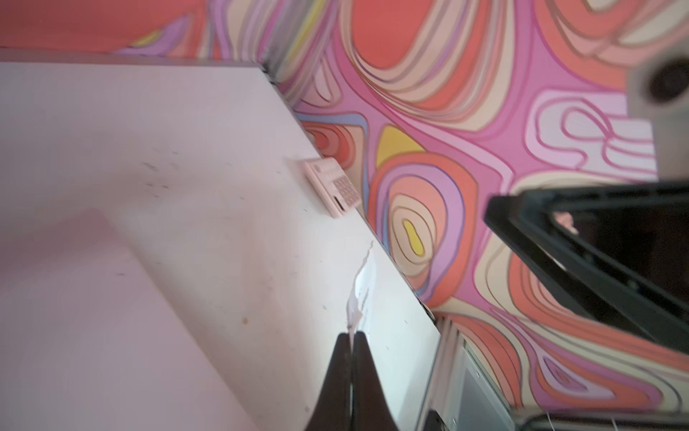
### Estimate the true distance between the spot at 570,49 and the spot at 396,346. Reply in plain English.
~20.1 in

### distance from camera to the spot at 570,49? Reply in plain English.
Around 12.9 in.

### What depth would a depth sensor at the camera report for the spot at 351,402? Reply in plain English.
Approximately 2.7 in.

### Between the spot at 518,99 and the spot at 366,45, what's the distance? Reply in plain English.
It comes to 11.2 in.

